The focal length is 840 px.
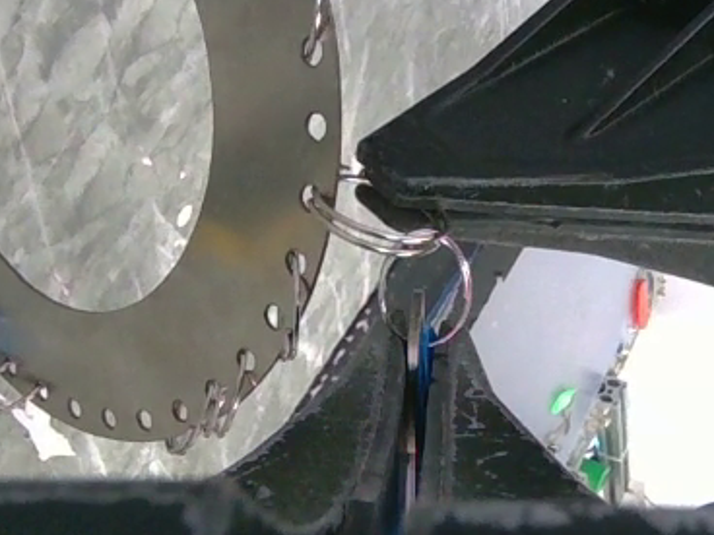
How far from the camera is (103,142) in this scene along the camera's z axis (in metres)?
0.273

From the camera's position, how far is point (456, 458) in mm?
85

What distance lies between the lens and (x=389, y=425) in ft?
0.310

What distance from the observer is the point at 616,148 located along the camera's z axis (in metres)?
0.141

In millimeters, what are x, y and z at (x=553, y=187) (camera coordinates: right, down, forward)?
(33, -14, 139)

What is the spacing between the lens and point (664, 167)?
137 millimetres

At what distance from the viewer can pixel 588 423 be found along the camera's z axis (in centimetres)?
91.7

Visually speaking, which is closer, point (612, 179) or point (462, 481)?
point (462, 481)

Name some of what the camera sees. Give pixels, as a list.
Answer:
- split ring [381,239]
- keyring [266,2]

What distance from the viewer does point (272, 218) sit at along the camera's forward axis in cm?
15.0

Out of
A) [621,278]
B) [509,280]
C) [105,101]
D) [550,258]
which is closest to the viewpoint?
[105,101]

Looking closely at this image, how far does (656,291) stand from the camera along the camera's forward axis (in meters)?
1.038

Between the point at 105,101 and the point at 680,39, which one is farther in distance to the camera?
the point at 105,101

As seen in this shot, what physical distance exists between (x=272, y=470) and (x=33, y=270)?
0.203 m

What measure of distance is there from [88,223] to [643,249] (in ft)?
0.613

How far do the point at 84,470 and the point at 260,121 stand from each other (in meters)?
0.203

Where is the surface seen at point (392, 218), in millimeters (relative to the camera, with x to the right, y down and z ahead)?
(7, -9, 147)

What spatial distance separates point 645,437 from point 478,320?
1.434 m
